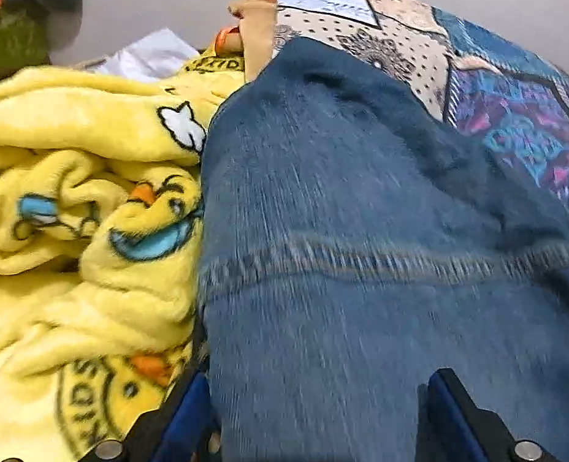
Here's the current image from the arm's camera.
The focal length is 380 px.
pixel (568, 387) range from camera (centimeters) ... 11.3
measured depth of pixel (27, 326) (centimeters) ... 17.7
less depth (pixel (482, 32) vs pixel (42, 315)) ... pixel (42, 315)
